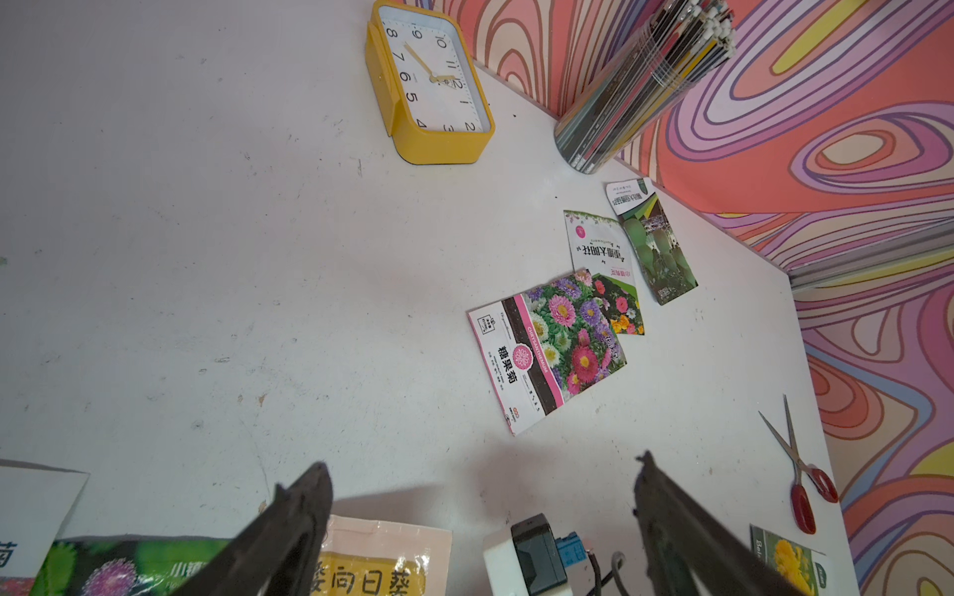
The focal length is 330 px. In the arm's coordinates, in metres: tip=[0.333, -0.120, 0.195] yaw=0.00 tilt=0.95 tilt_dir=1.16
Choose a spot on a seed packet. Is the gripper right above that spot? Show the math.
Seed packet: pixel (551, 350)
Going straight down, the gripper lands at: (358, 453)
Error right in the picture ≈ 0.182 m
Error up in the picture ≈ 0.088 m
Picture right, in the arm's axes = (cos(yaw), sin(yaw)) = (cos(0.00), sin(0.00)) = (1.000, 0.000)
Picture up, in the arm's axes = (-sin(yaw), cos(yaw)) = (0.000, 1.000)
Move = error right × picture right + error up × picture up = 0.182 × (1.000, 0.000) + 0.088 × (0.000, 1.000) = (0.182, 0.088) m
New position = tip + move = (0.333, -0.120) + (0.182, 0.088) = (0.515, -0.032) m
Length of the move = √(0.182² + 0.088²) = 0.202 m
Lined up (within 0.02 m)? 0.202 ≥ 0.02, so no
